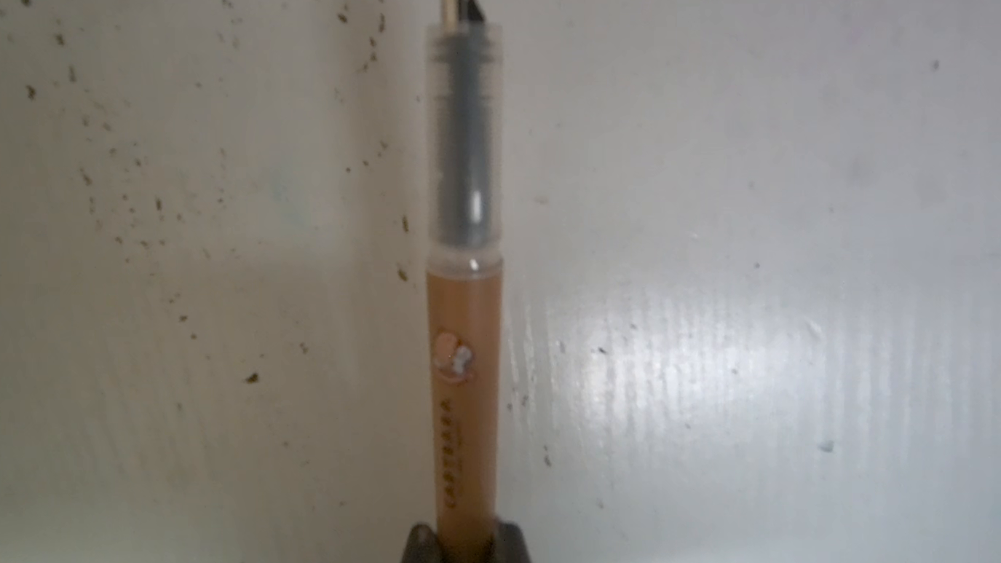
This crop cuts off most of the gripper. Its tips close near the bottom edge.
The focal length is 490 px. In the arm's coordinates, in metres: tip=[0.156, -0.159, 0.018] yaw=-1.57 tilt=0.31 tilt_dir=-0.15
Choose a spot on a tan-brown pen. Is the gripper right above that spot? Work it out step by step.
Tan-brown pen: pixel (460, 524)
Where the gripper would land: (462, 558)
Gap right in the image ≈ -0.001 m
Gap up in the image ≈ 0.011 m
Image right, in the arm's axes = (cos(yaw), sin(yaw)) = (cos(-1.57), sin(-1.57)) = (0.001, -1.000)
Image up, in the arm's axes = (-sin(yaw), cos(yaw)) = (1.000, 0.001)
Move = gap right · image right + gap up · image up = -0.001 · (0.001, -1.000) + 0.011 · (1.000, 0.001) = (0.011, 0.001) m
New position = tip + move = (0.156, -0.159) + (0.011, 0.001) = (0.167, -0.158) m
Distance to move = √(0.011² + 0.001²) = 0.011 m
Lined up (within 0.02 m)? 0.011 < 0.02, so yes
